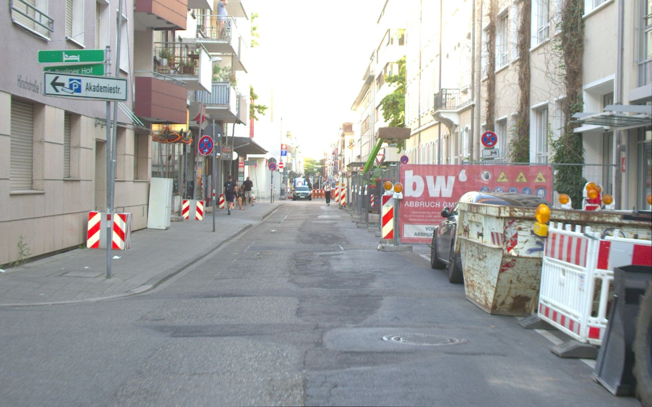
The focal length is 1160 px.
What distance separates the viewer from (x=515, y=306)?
42.9 feet

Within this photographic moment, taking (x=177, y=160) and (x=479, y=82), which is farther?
(x=479, y=82)

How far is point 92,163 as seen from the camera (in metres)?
24.2

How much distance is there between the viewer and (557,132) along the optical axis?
36.4 meters

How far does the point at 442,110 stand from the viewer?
6574 cm

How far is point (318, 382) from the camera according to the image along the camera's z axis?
8.65 meters

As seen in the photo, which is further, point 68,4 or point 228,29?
point 228,29

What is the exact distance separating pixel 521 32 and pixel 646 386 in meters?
34.1

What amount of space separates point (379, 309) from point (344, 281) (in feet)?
13.0

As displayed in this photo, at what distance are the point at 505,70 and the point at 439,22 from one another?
26.1m

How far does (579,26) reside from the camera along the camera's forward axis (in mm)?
29353

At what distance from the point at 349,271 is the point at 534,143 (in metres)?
18.7

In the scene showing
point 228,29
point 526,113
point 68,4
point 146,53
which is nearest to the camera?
point 68,4

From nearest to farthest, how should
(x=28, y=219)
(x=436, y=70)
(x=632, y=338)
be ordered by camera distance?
(x=632, y=338)
(x=28, y=219)
(x=436, y=70)

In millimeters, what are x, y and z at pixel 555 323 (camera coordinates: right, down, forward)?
(2371, 1263, 11927)

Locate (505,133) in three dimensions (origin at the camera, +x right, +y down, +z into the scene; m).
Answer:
(6.46, -2.35, 41.40)

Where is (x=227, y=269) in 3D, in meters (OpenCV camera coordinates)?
(-1.69, 1.23, 20.39)

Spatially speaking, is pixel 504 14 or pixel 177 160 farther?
pixel 504 14

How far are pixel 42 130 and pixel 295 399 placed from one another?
13.9 meters

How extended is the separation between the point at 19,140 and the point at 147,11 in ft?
42.4

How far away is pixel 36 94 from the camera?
19.4m

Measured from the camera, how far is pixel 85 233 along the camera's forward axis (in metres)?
24.4

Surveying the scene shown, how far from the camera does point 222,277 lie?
1877 cm
